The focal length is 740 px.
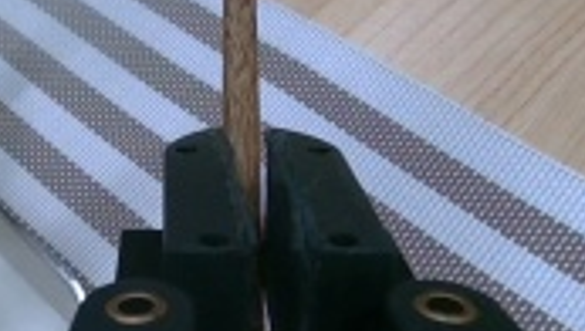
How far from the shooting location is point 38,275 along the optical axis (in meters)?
0.188

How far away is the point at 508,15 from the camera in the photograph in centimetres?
23.0

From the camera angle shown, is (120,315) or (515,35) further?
(515,35)

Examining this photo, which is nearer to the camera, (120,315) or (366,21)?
(120,315)

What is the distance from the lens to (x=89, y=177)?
0.212m

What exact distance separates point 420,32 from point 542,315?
90 mm

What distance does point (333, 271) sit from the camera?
8.0 cm

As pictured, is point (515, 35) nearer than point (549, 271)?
No

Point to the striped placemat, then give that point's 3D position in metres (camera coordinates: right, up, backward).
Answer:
(475, 204), at (0.046, -0.010, -0.200)

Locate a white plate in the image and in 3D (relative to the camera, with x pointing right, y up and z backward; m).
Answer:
[1,305], at (-0.079, -0.038, -0.190)

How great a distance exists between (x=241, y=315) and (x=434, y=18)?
0.556 feet

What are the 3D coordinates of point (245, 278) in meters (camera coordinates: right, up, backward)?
(-0.005, -0.012, -0.081)

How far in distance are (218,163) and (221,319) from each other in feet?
0.081

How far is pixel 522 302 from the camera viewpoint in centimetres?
18.7

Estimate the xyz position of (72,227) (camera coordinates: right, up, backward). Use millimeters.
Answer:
(-63, -18, -204)

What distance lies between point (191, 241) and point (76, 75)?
0.165 meters

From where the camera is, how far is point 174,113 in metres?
0.221

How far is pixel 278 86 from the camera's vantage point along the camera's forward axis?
22.3cm

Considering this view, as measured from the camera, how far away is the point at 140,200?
207 millimetres
